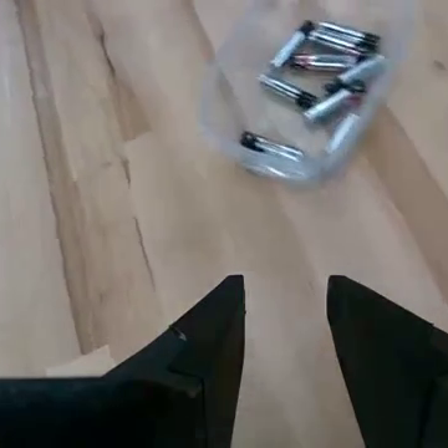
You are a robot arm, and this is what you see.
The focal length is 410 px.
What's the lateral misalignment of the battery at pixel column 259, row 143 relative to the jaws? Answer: Left by 0.6 cm.
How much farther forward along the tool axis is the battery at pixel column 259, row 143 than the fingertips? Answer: 17.1 cm.
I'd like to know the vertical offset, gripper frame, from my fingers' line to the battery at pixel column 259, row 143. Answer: Up by 1.2 cm.
